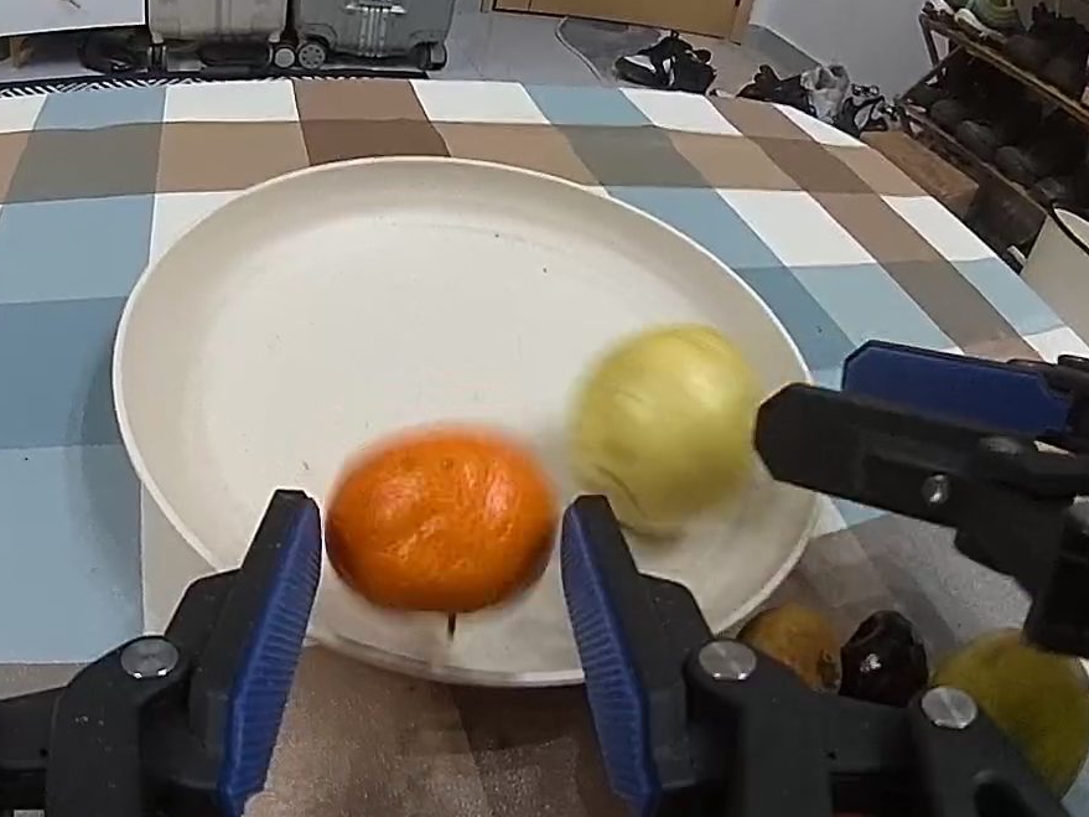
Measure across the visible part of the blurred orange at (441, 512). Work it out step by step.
Physical span ≈ 3.4 cm
Edge pixels: (424, 613), (457, 426)
Apparent span = √((457 − 424)² + (613 − 426)²) = 190 px
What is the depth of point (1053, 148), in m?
1.31
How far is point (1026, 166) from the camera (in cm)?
129.8
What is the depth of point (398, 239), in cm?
29.0
